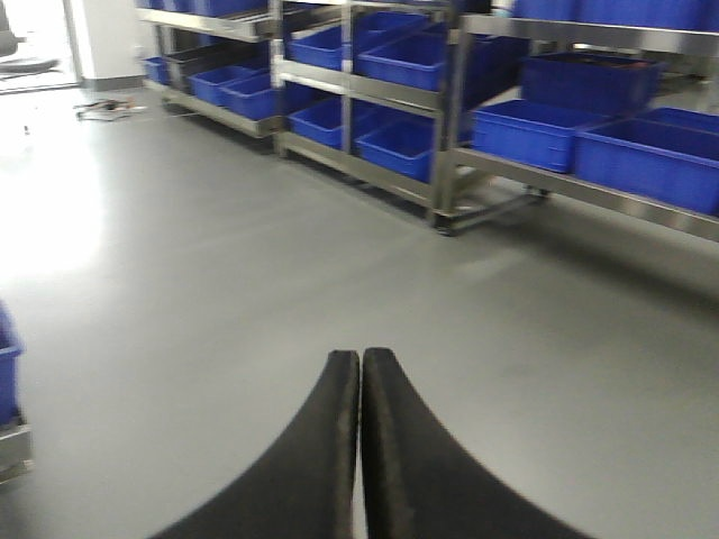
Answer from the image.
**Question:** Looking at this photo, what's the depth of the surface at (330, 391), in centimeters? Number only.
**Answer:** 9.6

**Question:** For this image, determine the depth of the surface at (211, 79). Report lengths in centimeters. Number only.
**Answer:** 406.4

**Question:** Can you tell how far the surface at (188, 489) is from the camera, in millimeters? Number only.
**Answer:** 1226

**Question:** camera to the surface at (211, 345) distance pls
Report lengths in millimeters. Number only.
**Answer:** 1698

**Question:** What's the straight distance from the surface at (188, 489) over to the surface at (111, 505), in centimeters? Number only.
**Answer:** 15.5

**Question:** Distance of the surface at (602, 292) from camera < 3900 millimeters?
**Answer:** yes

